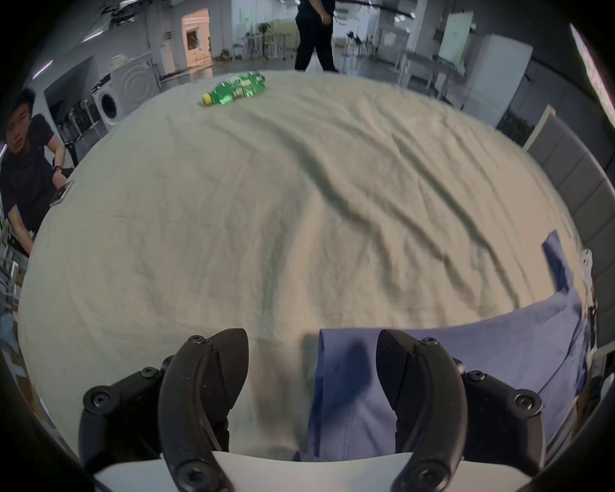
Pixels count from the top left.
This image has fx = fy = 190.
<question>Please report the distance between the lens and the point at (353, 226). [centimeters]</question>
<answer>16.0cm.</answer>
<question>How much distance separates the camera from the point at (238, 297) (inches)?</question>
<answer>5.1in.</answer>
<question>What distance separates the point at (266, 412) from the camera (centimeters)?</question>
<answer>9.1cm.</answer>
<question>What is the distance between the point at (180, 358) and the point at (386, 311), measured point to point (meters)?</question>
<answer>0.129m.</answer>
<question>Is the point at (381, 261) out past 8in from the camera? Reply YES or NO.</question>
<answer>NO.</answer>
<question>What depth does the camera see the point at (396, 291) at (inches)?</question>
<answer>5.3in.</answer>
